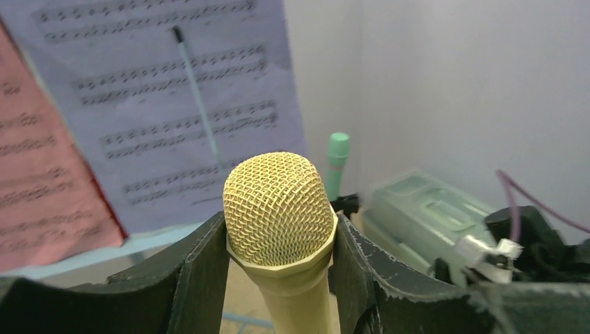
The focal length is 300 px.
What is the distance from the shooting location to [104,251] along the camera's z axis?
32.1cm

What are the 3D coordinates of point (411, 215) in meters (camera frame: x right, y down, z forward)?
(0.265, 0.110, 0.703)

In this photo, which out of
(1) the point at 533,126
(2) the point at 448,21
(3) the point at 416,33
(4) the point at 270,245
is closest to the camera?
(4) the point at 270,245

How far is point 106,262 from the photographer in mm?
316

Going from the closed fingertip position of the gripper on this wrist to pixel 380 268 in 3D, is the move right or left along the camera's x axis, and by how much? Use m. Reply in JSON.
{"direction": "right", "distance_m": 0.029}

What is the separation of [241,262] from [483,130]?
75.7 cm

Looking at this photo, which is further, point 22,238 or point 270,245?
point 22,238

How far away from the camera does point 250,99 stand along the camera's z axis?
0.963 feet

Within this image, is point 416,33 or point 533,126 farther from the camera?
point 416,33

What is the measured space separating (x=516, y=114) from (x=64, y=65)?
2.536ft

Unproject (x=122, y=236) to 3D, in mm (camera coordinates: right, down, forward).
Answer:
(-191, 74, 322)

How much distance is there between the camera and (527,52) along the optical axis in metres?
0.587

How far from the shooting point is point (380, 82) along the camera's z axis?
89.6cm

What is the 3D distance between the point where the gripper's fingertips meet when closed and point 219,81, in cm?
18.4

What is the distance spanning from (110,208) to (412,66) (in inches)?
30.04

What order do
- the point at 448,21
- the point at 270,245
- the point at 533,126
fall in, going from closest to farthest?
the point at 270,245
the point at 533,126
the point at 448,21

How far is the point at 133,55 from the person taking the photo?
258 mm

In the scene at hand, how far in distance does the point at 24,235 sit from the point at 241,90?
0.859ft

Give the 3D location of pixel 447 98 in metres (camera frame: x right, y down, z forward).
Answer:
(0.374, -0.175, 0.748)

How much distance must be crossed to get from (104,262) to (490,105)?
30.46 inches

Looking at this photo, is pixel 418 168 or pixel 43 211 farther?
pixel 418 168

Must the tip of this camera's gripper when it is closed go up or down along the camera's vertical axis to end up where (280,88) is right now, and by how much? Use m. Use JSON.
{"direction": "up", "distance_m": 0.104}

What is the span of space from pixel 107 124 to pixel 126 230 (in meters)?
0.118

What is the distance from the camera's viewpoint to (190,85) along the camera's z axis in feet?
0.913

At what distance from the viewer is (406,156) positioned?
0.916 meters

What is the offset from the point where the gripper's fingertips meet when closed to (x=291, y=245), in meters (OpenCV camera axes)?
(0.004, 0.005, -0.033)

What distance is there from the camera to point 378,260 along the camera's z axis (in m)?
0.086
